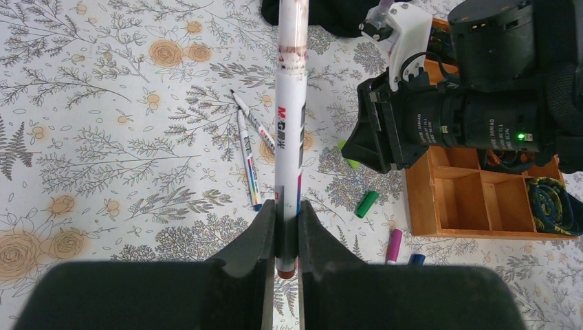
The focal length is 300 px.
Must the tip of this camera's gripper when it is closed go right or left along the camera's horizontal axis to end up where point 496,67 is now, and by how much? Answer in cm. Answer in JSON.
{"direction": "right", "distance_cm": 13.8}

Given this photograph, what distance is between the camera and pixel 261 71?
40.5 centimetres

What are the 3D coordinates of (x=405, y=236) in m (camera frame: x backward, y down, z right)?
(-0.403, 0.095, 0.154)

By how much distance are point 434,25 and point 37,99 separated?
559 millimetres

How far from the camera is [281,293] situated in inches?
13.15

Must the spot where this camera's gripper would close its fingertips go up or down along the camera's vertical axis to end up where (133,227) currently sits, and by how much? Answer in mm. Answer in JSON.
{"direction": "down", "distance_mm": 43}

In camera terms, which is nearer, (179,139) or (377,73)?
(179,139)

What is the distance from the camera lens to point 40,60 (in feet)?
1.060

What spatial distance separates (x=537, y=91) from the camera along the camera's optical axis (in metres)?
0.197

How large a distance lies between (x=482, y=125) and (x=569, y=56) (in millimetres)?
66

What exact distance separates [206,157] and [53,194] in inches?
6.07

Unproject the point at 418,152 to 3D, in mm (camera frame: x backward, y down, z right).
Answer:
(-310, -16, 132)

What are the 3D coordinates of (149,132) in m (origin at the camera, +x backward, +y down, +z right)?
(-0.338, -0.040, -0.164)

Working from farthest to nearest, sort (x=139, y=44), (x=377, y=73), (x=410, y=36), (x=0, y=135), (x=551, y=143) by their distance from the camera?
1. (x=377, y=73)
2. (x=139, y=44)
3. (x=0, y=135)
4. (x=410, y=36)
5. (x=551, y=143)

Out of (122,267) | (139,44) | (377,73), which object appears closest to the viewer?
(122,267)

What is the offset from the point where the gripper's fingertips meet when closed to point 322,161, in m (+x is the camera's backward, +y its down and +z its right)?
(-0.246, -0.027, 0.041)

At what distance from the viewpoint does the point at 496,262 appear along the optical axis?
439 millimetres

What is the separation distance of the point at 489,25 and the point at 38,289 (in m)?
0.234

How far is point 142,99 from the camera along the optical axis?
34.5 cm

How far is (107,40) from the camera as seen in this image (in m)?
0.352

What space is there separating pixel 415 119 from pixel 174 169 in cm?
25.9

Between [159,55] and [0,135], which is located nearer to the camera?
[0,135]

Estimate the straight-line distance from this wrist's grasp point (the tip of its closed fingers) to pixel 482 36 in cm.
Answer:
16.7

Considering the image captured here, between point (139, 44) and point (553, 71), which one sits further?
point (139, 44)

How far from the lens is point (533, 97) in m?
0.203

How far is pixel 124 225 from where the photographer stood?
30.4 centimetres
